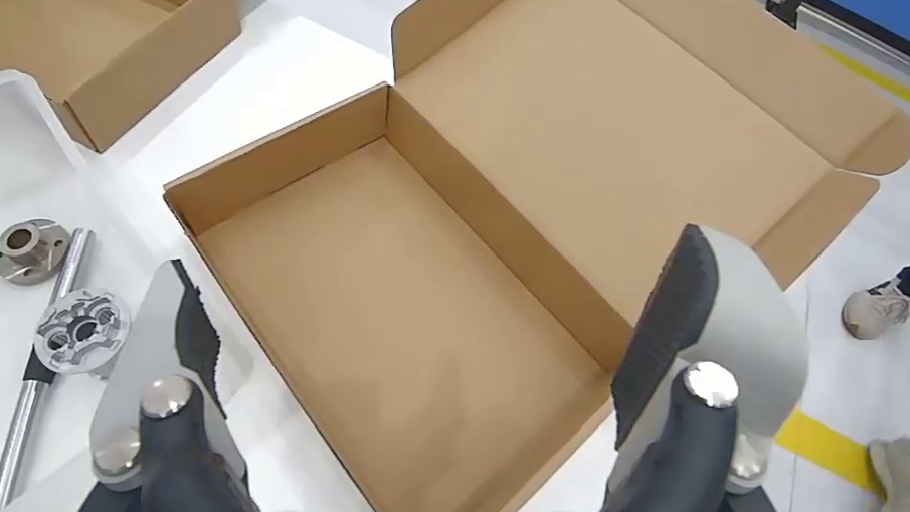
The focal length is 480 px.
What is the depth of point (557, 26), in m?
0.427
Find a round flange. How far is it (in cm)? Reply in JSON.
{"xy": [32, 249], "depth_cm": 35.4}
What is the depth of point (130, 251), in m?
0.383
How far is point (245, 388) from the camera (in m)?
0.344
